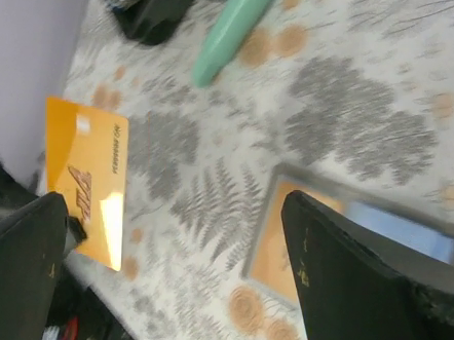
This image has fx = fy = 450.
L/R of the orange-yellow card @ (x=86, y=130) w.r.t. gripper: left
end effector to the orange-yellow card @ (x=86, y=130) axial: 6 cm
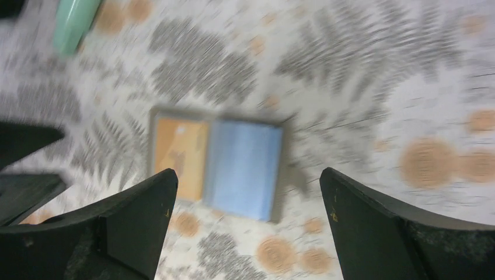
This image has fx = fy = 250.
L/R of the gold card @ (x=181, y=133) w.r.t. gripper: left
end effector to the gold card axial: 11 cm
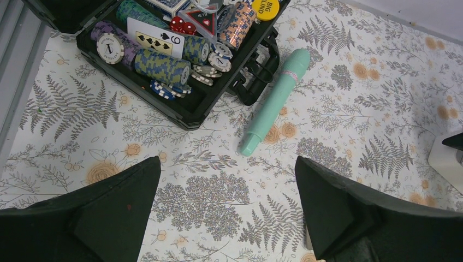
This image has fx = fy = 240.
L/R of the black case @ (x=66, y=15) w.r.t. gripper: left
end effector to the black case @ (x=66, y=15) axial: 23 cm
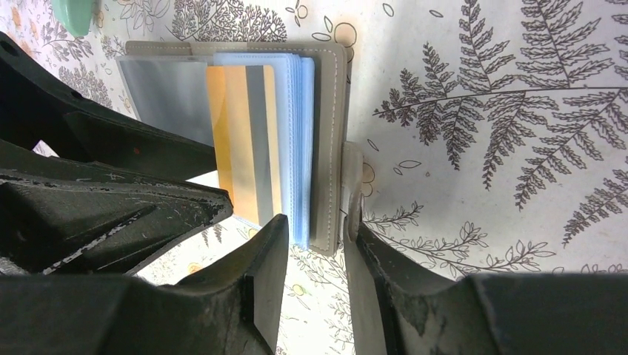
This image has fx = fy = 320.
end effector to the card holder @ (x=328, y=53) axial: 5 cm
